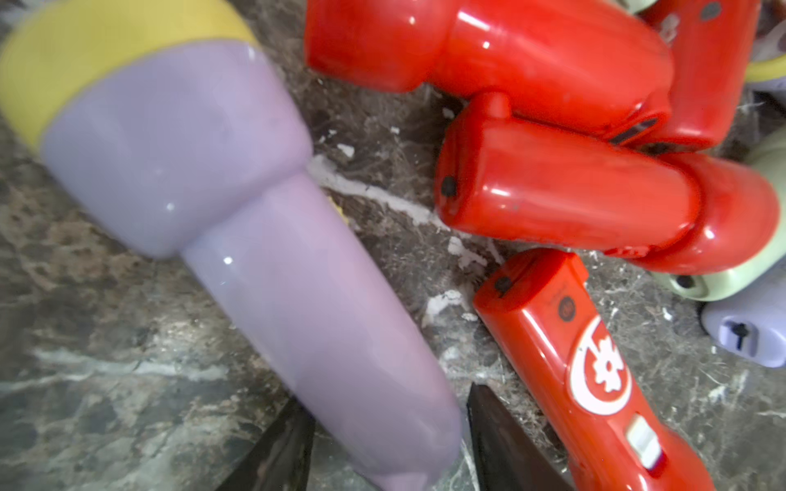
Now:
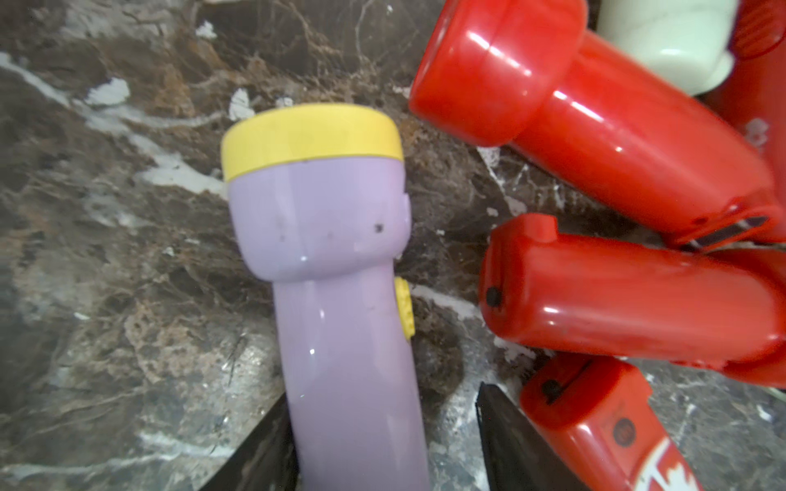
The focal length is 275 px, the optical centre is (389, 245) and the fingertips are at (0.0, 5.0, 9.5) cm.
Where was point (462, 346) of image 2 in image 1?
[417, 252]
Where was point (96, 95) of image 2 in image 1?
out of view
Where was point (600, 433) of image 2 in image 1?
[544, 314]
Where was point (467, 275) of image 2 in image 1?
[423, 178]
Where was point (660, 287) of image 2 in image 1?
[597, 173]
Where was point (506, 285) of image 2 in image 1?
[461, 171]
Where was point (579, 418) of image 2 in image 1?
[527, 301]
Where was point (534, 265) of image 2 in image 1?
[488, 142]
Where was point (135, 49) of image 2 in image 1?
out of view
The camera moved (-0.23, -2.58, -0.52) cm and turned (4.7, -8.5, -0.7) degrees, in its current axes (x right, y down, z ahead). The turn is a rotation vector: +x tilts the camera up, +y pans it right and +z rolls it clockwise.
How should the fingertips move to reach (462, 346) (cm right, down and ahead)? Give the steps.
Same point in image 1: (417, 252)
Lens distortion: small
Without the rotation = (417, 252) rotated by (-4.7, 8.5, 0.7) degrees = (459, 276)
Shift in y = 276 - 346 = -70 px
Pixels from centre = 276 - 245 = 31 px
Depth = (focal length × move down - pixels from centre × move ahead) / shift = (275 × (-2.58) - 31 × (-0.52)) / (-70) = (-709.5 - (-16.12)) / (-70) = -693.38 / (-70) = 9.9 cm
Right of the camera ≈ 2.6 cm
Down from the camera ≈ 3.4 cm
Offset = (right, down, depth) - fingertips = (2.6, 3.4, 9.9) - (0.0, 5.0, 9.5) = (2.6, -1.6, 0.4) cm
Between the fingers? maybe
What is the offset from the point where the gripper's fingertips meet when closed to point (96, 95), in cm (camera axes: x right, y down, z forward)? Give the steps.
Same point in image 1: out of view, so can't triangulate
Depth ≈ 8.7 cm
Right of the camera ≈ -9.2 cm
Down from the camera ≈ -4.4 cm
Offset = (right, down, depth) - fingertips = (-9.2, -4.4, 8.7) - (0.0, 5.0, 9.5) = (-9.2, -9.4, -0.8) cm
Between the fingers? no
